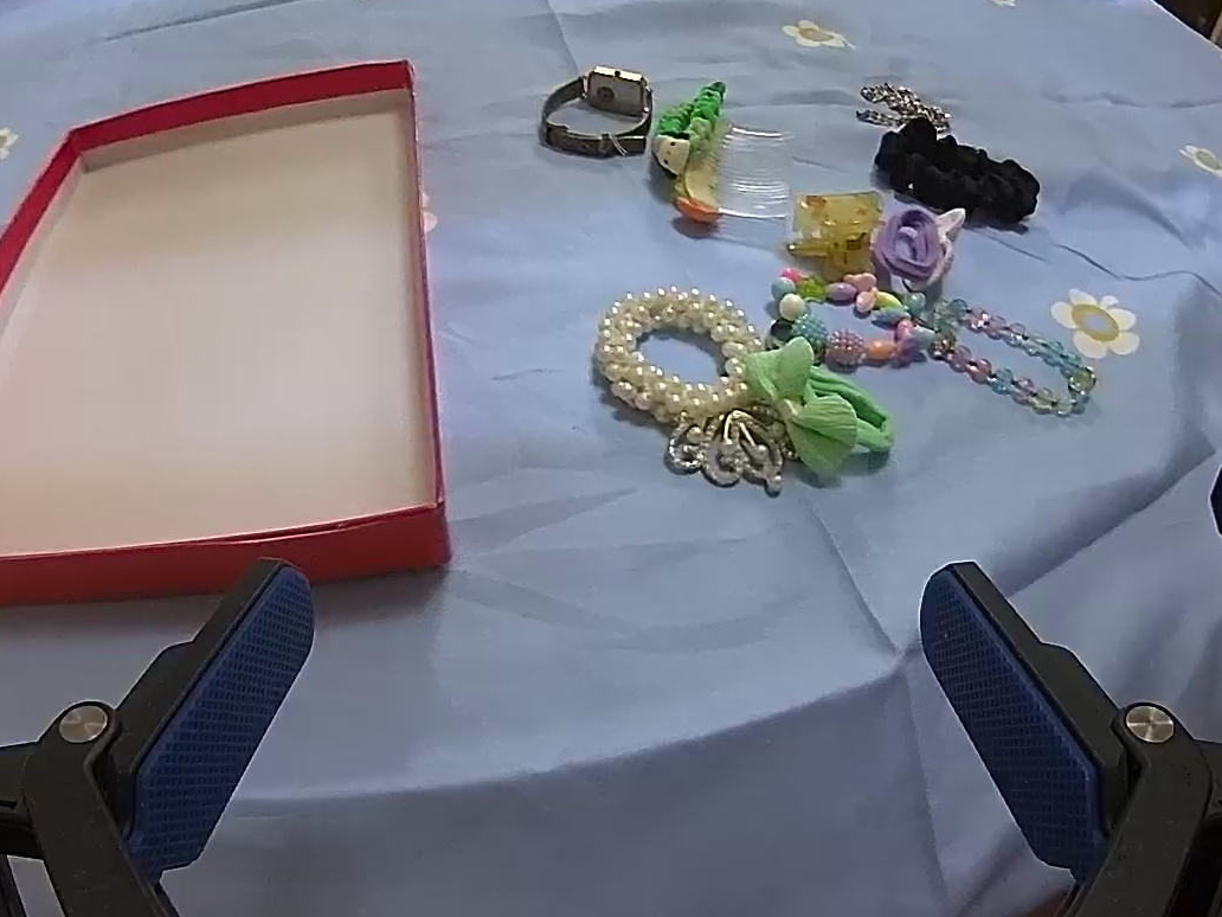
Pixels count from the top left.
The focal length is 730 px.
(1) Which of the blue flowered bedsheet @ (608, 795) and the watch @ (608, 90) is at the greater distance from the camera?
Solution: the watch
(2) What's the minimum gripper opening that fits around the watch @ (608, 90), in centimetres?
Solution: 5.9 cm
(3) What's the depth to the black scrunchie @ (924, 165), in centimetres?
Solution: 33.4 cm
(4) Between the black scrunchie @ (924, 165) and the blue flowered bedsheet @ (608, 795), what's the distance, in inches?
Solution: 12.3 in
